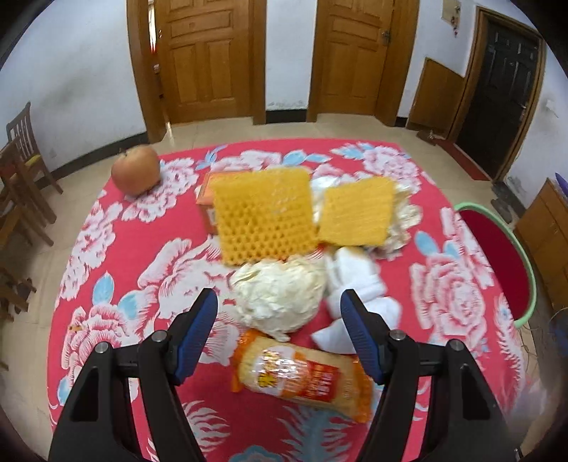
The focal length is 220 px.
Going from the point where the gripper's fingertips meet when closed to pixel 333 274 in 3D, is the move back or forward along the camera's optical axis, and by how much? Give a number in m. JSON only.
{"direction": "forward", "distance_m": 0.030}

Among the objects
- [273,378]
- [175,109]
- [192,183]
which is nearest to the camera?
[273,378]

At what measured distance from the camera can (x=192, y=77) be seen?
4.512 feet

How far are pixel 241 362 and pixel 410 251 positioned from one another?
0.649 feet

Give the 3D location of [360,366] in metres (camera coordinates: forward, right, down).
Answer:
(0.125, 0.055, 0.091)

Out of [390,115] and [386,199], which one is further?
[390,115]

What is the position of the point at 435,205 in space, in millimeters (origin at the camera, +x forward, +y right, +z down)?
(260, 224, -43)

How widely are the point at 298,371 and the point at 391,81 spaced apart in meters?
2.411

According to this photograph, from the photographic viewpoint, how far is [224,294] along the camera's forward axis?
0.570 ft

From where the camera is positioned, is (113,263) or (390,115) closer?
(113,263)

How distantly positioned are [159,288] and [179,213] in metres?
0.094

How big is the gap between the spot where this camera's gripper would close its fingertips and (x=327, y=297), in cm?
5.9

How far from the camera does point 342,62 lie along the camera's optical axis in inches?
57.67

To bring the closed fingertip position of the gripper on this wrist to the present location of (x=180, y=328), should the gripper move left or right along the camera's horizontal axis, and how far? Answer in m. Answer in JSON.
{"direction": "left", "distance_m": 0.042}

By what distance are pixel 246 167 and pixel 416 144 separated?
2065mm

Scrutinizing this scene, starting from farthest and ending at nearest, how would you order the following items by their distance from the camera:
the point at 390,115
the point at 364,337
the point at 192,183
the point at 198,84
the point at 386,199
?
1. the point at 390,115
2. the point at 198,84
3. the point at 192,183
4. the point at 386,199
5. the point at 364,337

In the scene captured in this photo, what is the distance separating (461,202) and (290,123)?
150.2cm

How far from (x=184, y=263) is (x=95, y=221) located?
0.573 feet

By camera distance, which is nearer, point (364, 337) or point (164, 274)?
point (364, 337)

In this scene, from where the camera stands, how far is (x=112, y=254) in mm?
190

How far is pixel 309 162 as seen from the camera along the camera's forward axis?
0.993 ft

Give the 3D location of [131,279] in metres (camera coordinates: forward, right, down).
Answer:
(0.175, -0.147, 0.043)

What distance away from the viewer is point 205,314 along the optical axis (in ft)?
0.315

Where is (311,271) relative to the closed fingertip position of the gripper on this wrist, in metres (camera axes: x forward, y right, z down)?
(0.009, 0.019, -0.012)

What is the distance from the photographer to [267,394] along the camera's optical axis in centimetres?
12.4

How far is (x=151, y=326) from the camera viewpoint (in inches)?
5.86

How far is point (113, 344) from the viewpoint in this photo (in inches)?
5.17
